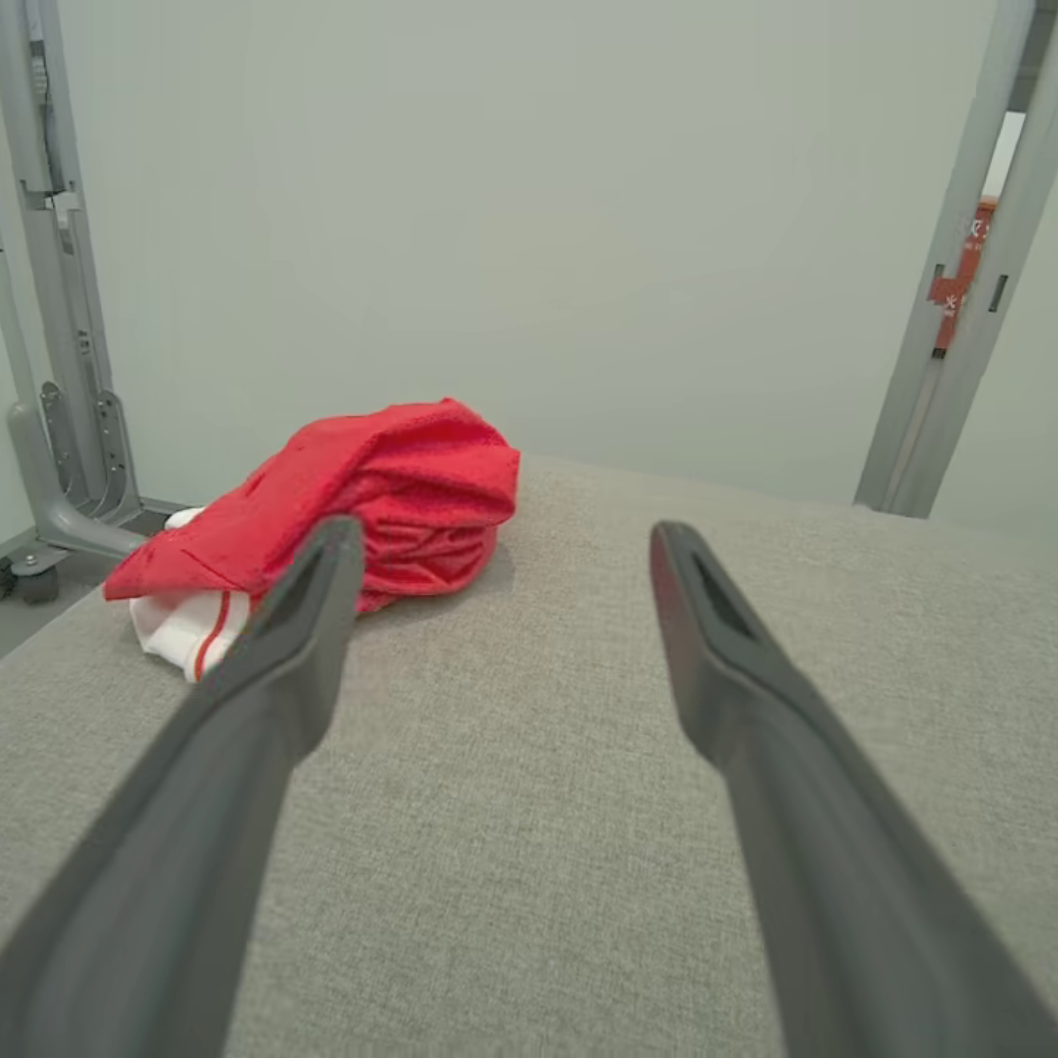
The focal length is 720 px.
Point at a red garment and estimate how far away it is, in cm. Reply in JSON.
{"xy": [413, 468], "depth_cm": 32.9}
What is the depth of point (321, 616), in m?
0.09
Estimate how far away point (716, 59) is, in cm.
65.3
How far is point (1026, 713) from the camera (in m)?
0.30
